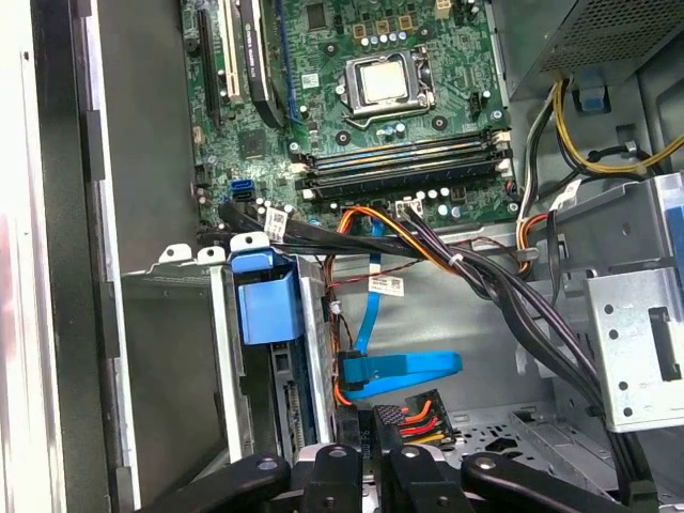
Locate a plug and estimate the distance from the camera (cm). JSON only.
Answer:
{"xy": [416, 410], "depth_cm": 18.5}

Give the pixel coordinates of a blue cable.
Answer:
(406,372)

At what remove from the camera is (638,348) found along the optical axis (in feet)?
0.539

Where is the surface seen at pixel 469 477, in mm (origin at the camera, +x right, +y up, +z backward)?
(32, -53, -104)

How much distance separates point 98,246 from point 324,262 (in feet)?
0.432

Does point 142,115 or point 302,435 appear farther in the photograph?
point 142,115

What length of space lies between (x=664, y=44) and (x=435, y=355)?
0.260 m

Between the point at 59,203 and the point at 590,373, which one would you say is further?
the point at 590,373

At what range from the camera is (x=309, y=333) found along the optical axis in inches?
7.55

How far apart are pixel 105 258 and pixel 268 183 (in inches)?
6.71

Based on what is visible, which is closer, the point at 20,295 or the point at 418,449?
the point at 418,449

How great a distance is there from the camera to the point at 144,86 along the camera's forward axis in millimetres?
271

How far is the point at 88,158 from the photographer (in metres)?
0.181

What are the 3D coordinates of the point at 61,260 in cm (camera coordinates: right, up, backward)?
(-11.6, 0.1, -17.4)

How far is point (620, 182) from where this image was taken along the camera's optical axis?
291mm

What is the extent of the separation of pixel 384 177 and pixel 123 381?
7.86 inches

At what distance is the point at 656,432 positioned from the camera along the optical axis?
0.184 metres

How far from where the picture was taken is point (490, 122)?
0.323m

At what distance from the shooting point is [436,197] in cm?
31.9
